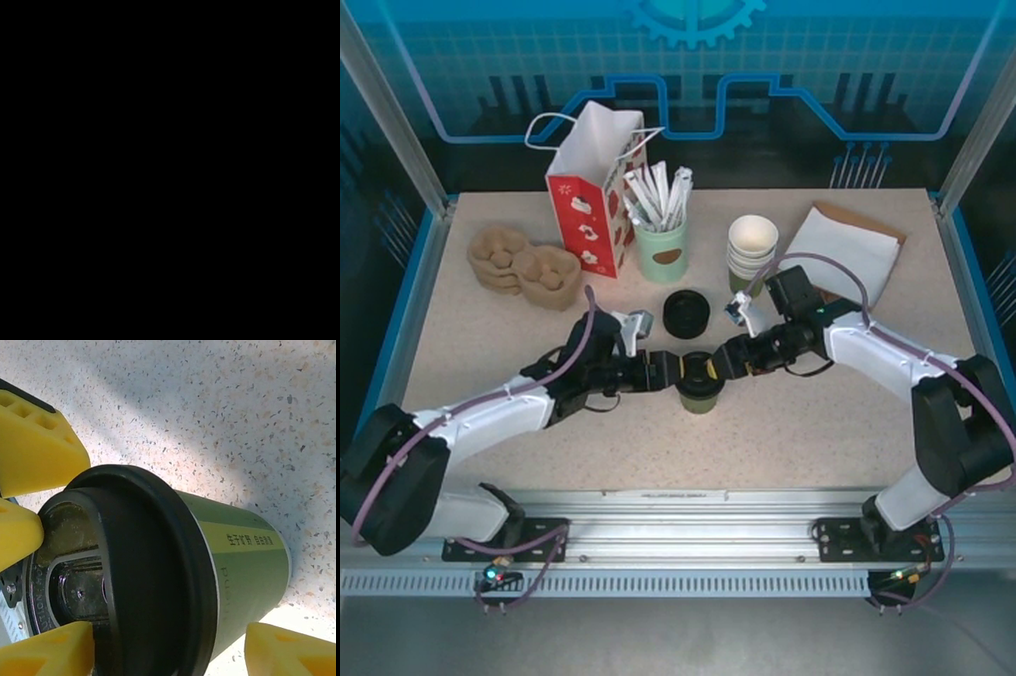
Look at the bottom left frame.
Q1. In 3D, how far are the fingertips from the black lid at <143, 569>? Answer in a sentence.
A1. From the end effector fingertips to the black lid at <143, 569> it is 2.8 centimetres.

